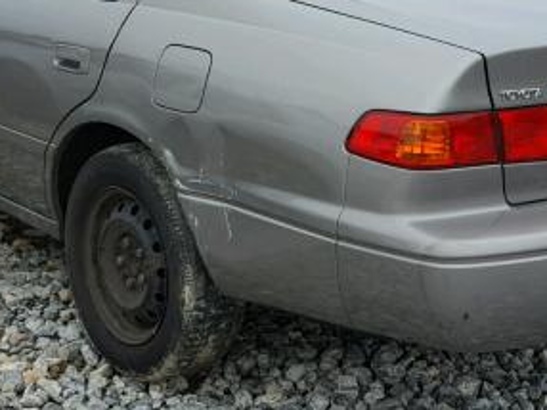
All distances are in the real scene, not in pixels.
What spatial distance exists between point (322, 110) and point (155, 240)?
786mm

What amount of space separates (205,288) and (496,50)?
1059 millimetres

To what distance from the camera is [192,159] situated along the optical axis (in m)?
2.96

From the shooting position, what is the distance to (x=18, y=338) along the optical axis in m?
3.82

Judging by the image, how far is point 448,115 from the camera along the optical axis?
8.27ft

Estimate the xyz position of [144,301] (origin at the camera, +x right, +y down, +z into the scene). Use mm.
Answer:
(-379, 282, 3335)

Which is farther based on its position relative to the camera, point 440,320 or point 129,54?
point 129,54

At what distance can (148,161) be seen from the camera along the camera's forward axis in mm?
3152

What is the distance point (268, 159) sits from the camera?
9.07 ft

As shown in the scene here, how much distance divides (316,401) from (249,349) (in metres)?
0.38

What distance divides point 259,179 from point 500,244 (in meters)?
0.62

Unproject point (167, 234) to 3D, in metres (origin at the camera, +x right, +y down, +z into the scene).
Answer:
(-0.29, 0.08, 3.09)

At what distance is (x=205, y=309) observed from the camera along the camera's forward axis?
312cm

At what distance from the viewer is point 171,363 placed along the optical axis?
3.24 metres

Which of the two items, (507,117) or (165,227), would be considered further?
(165,227)

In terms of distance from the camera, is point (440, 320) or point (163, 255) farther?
point (163, 255)

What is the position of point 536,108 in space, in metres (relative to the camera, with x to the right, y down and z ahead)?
(0.61, -0.22, 2.61)

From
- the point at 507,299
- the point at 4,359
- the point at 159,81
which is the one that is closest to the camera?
the point at 507,299

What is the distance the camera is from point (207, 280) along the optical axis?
3.11m

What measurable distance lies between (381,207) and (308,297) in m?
0.35

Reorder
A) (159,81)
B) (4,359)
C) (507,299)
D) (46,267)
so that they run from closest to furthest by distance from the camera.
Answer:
(507,299), (159,81), (4,359), (46,267)

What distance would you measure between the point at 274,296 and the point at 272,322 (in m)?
0.97

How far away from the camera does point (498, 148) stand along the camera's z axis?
2586mm
